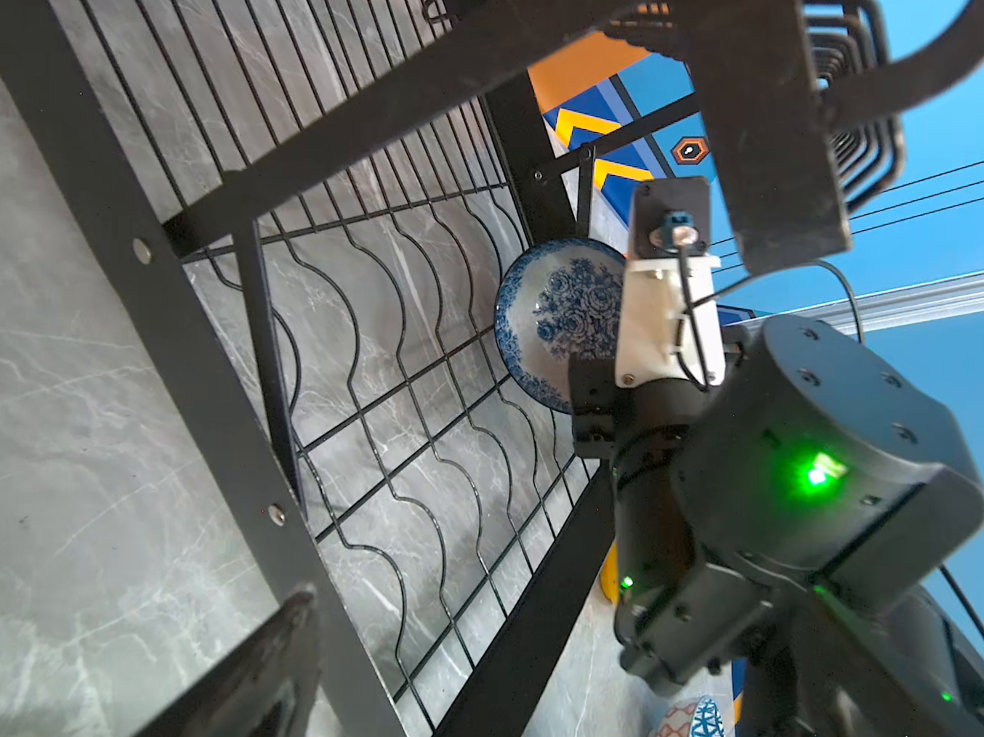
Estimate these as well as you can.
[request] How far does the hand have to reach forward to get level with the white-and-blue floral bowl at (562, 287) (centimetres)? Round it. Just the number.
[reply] 29
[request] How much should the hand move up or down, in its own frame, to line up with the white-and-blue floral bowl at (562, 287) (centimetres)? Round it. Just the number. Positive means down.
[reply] 4
